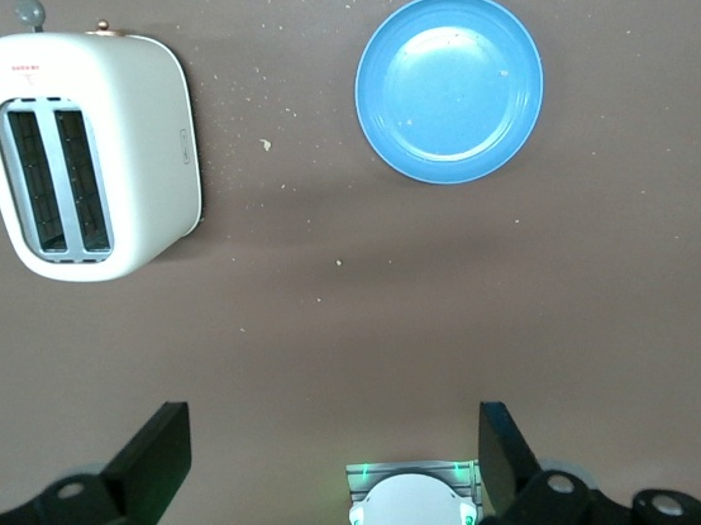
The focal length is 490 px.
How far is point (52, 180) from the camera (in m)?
0.430
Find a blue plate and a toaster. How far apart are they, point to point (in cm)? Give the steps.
Blue plate: pixel (448, 85), depth ≈ 53.4 cm
Toaster: pixel (86, 127), depth ≈ 41.1 cm
Gap in the image plane ≈ 33.3 cm
Depth gap = 53.4 - 41.1 = 12.3 cm
Distance = sqrt(gap in the image plane^2 + depth gap^2) = sqrt(33.3^2 + 12.3^2) = 35.5 cm
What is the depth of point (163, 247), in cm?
50.9
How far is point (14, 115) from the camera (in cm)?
42.2
